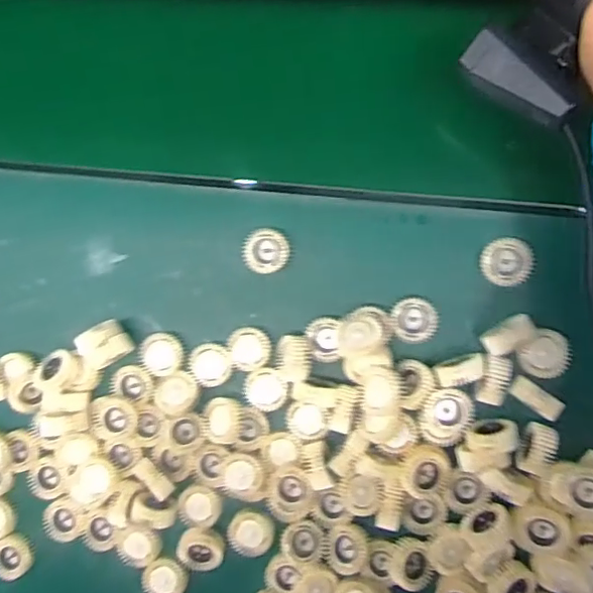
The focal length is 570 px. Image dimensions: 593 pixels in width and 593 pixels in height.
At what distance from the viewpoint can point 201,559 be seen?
15.97 inches

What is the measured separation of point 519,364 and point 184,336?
23.2 cm

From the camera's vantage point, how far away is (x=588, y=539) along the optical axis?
36.2cm

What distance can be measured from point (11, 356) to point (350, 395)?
0.835 ft

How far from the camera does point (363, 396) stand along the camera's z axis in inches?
14.82

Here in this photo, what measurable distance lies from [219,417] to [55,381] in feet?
0.39

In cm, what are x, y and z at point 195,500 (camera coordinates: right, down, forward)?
(-7.3, 14.7, 41.1)

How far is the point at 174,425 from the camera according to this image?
0.40 m

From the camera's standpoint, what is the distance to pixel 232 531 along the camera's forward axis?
1.329 feet

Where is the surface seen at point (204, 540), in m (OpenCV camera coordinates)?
(-0.066, 0.174, 0.408)

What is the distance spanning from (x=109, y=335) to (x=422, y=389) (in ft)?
0.72

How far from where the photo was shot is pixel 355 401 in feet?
1.24

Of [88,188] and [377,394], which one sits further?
[88,188]

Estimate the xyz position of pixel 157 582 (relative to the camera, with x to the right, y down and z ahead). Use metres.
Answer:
(-0.101, 0.209, 0.417)

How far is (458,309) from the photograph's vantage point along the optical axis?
38.7 cm

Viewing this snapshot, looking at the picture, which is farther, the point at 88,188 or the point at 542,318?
the point at 88,188

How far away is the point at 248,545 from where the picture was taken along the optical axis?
402mm

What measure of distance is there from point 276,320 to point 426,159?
1.471 ft

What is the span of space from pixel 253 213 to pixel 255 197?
12 mm

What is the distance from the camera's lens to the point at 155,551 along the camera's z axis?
421 mm
